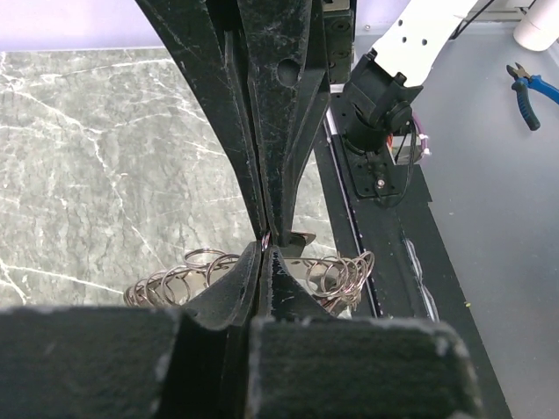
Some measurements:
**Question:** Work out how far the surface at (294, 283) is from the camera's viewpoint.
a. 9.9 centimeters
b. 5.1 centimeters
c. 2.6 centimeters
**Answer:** a

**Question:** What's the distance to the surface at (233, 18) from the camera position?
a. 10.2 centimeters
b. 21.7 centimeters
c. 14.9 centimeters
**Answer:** a

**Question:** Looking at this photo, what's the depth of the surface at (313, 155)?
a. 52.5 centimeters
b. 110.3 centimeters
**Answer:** a

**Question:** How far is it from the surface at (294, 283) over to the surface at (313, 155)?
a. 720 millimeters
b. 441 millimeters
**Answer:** b

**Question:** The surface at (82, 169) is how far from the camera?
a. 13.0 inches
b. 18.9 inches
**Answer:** b

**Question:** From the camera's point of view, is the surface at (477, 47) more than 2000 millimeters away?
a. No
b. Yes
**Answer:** a

